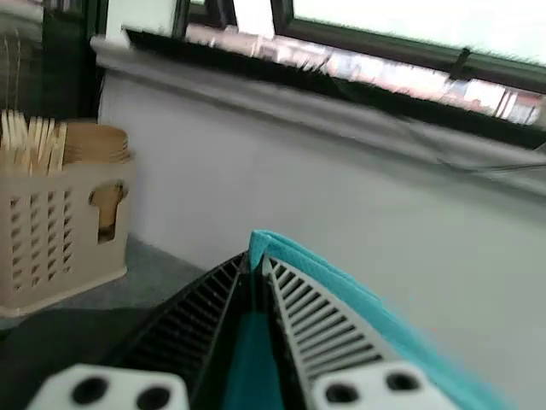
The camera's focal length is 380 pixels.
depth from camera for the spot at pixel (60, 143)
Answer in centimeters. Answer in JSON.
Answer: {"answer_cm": 33}
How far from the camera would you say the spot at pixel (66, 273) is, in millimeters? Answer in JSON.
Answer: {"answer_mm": 412}
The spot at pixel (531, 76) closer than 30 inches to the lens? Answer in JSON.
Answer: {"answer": true}
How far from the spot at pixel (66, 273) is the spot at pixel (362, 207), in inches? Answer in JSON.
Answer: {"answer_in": 13}
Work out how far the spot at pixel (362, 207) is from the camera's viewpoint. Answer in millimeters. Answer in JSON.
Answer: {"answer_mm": 443}
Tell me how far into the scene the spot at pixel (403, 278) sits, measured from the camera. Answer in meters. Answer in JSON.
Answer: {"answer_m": 0.43}
